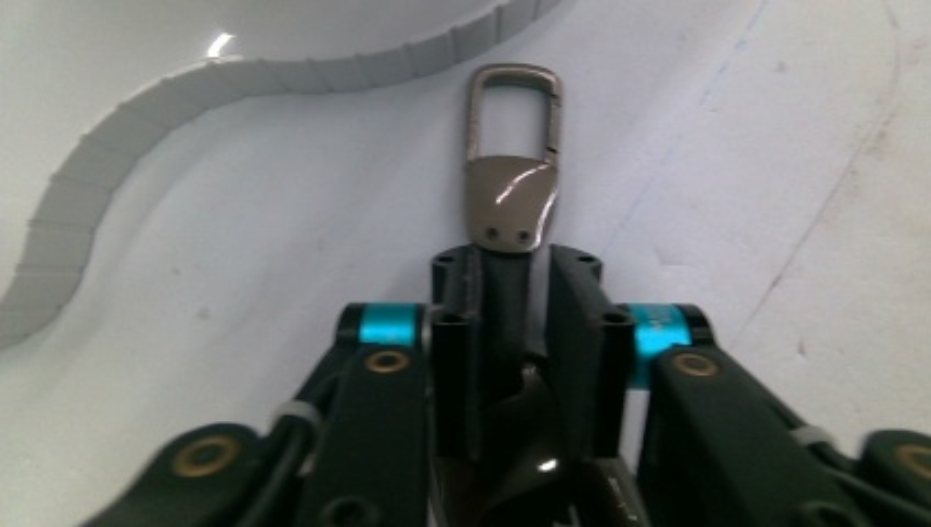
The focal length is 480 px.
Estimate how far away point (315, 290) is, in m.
0.112
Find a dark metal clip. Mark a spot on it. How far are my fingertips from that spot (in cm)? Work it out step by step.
Where the fingertips would meet: pixel (508, 290), depth: about 11.2 cm
Dark metal clip: pixel (510, 187), depth: about 9.2 cm
Ahead = object depth - fingertip depth = 9.2 - 11.2 = -2.0 cm
Right of the fingertips: about -0.2 cm
Down from the fingertips: about -2.1 cm
Total distance = sqrt(ahead^2 + right^2 + down^2) = sqrt((-2.0)^2 + (-0.2)^2 + (-2.1)^2) = 2.9 cm
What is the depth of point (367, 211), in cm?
11.2
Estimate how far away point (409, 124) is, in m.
0.113
